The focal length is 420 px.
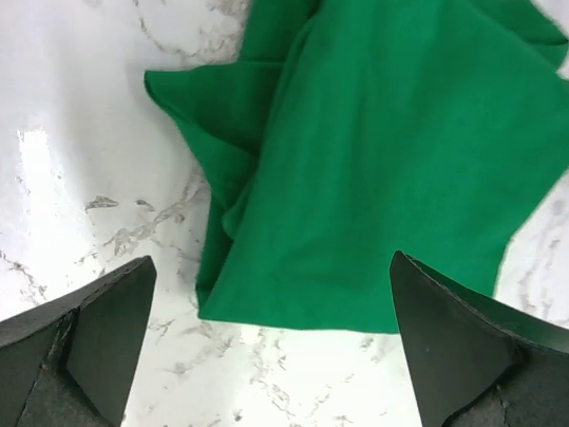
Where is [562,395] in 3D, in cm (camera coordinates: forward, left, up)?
(6.1, -4.1, -2.7)

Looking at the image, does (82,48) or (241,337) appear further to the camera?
(241,337)

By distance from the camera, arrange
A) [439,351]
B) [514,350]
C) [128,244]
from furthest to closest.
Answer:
[128,244] > [439,351] > [514,350]

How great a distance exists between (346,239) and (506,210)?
103 mm

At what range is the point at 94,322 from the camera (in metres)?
0.100

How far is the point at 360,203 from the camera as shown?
8.42 inches

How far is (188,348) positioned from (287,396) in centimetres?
8.0

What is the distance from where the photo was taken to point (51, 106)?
18.0 centimetres

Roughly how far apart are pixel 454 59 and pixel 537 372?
0.178 m

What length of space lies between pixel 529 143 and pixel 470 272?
0.269 ft

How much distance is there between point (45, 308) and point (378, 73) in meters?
0.171

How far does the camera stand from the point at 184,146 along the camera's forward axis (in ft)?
0.674

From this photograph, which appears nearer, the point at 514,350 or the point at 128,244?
the point at 514,350

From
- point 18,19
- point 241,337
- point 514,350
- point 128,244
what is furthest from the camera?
point 241,337

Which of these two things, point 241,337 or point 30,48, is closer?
point 30,48

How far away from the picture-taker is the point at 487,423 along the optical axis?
0.083 meters

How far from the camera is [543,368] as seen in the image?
0.216ft

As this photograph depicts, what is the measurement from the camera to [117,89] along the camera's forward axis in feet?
0.618

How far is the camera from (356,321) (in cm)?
24.0

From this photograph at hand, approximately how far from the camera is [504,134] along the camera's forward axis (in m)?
0.224

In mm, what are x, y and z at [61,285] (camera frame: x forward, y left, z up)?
(201, 110, -36)

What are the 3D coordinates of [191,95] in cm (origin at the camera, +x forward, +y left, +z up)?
(19.4, 4.4, 5.6)

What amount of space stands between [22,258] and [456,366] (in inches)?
7.48
